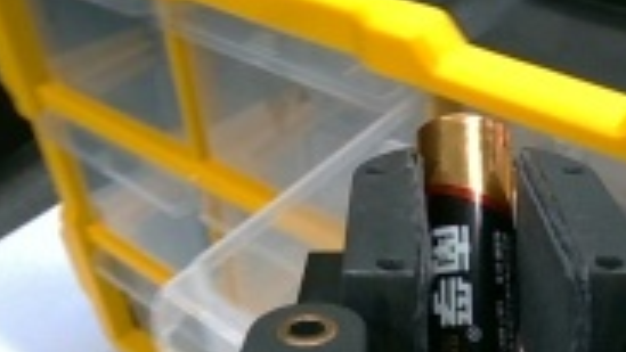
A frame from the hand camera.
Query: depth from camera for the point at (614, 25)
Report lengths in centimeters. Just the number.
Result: 21.1
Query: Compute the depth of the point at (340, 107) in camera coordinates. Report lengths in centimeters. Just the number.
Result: 24.9
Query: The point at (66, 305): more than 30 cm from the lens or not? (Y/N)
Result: Y
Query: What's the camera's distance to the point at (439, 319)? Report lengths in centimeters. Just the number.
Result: 9.5
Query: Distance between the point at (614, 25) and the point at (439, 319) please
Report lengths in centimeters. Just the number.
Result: 15.0
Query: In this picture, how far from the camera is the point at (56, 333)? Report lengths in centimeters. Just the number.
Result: 55.5
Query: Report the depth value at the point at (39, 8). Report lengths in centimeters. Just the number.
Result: 36.9
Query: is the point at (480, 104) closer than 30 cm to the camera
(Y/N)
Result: Y
